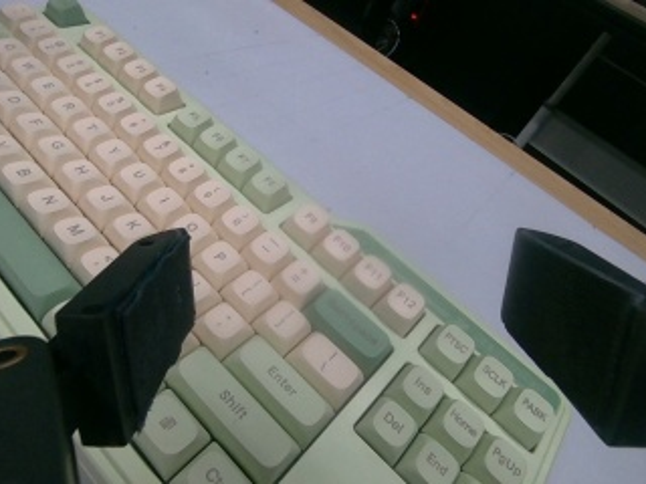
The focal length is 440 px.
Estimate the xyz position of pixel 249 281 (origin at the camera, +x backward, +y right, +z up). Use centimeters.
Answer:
(-17.8, -3.0, -1.6)

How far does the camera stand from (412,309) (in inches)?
7.39

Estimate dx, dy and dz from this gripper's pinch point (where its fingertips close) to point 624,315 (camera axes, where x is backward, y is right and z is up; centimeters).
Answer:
(4.3, 4.1, -0.5)

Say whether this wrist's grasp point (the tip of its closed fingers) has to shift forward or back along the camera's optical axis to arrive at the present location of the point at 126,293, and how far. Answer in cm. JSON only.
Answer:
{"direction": "back", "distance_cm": 4.3}

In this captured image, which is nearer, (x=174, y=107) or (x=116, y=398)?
(x=116, y=398)

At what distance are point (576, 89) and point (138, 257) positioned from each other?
1648 mm

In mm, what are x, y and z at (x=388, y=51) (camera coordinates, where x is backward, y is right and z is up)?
(-1825, 272, 793)

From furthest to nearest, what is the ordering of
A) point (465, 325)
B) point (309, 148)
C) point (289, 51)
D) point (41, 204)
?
1. point (289, 51)
2. point (309, 148)
3. point (465, 325)
4. point (41, 204)

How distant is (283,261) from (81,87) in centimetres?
14.1

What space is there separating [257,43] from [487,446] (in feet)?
1.20

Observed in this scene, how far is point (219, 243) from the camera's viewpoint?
0.607 ft

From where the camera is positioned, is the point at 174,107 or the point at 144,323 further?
the point at 174,107

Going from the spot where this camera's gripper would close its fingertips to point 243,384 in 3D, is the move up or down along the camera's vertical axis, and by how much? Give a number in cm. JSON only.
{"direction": "down", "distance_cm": 4.4}

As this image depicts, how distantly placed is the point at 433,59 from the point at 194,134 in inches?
67.78

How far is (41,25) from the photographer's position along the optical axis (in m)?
0.24

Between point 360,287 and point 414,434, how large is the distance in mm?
62

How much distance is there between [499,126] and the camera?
1625 millimetres

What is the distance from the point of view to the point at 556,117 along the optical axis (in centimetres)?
147.8

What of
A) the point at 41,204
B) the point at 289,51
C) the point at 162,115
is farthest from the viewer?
the point at 289,51

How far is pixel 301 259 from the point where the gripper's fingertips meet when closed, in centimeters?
8.6

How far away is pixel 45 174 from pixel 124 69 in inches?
3.35

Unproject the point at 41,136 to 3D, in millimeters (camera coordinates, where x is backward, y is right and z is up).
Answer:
(-195, -127, 48)

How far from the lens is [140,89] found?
0.24 m

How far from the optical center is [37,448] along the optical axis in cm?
4.7

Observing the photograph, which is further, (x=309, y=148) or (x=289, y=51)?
(x=289, y=51)

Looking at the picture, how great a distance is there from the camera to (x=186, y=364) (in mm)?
148

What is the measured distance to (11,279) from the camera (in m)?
0.15
